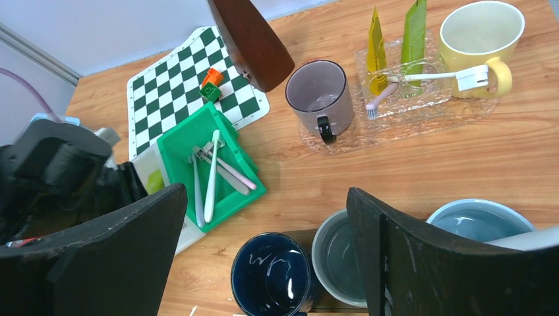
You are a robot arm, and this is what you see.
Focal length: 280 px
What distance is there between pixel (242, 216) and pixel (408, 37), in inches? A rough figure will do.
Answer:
14 in.
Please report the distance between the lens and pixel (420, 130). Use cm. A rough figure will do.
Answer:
41 cm.
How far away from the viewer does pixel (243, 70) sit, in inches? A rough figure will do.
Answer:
21 in.
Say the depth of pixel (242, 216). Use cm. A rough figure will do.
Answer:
46 cm.
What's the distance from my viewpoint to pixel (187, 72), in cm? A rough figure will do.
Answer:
67 cm.
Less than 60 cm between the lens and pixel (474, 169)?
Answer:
Yes.
